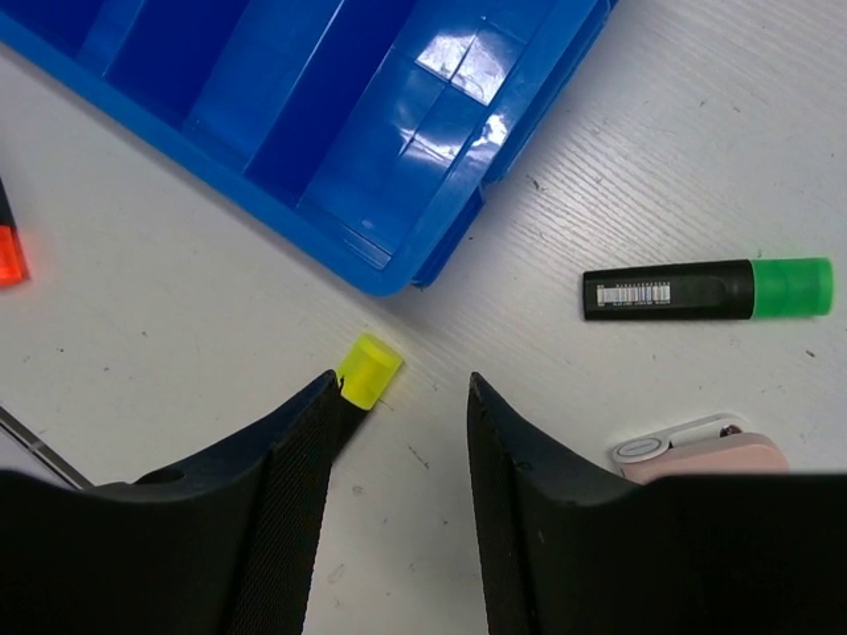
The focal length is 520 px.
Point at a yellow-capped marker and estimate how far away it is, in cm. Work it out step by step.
Position in the image: (372, 364)
Opposite edges: (347, 400), (385, 344)
Apparent size = √((385 - 347)² + (400 - 344)²) = 68 px
Actual size ≈ 3.5 cm
Depth = focal length × actual size / apparent size = 520 × 3.5 / 68 = 26.8 cm
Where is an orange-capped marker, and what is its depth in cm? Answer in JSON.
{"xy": [13, 270], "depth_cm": 31.1}
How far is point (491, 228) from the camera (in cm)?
26.3
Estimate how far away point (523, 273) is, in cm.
26.2
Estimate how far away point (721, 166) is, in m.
0.241
